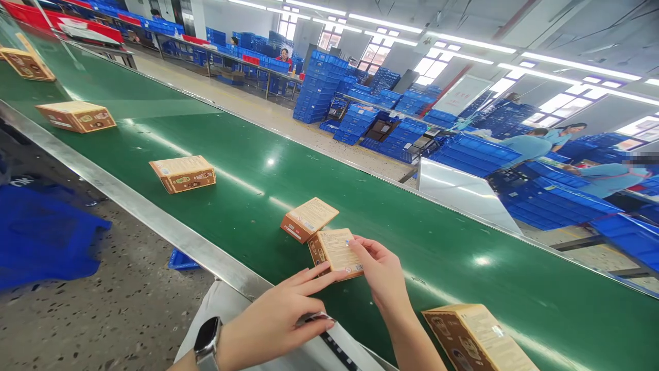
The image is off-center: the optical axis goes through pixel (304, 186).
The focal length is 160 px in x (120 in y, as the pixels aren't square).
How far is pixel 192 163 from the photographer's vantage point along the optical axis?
0.38 m

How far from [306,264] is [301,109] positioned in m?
3.31

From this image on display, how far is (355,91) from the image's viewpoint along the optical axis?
116.46 inches

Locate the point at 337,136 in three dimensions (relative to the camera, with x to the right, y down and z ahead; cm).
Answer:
(58.4, -116.2, 282.2)

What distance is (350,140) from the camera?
9.091 ft

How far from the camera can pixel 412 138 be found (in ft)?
8.97

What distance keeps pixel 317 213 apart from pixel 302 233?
0.06 m

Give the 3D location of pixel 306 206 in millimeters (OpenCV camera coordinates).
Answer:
(6, 56, 356)

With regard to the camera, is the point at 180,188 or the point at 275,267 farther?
the point at 180,188

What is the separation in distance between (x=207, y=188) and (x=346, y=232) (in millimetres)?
371

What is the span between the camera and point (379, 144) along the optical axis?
301.8 cm

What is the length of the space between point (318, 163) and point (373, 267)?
507mm

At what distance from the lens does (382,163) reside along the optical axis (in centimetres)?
255.4

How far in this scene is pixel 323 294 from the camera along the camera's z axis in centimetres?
26.6

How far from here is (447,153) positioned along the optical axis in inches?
85.01

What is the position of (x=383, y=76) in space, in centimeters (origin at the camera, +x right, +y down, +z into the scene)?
(317.4, -577.0, 637.5)

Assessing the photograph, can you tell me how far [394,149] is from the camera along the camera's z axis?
112.20 inches

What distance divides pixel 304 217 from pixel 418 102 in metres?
4.12

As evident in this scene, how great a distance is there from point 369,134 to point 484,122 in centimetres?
901.6
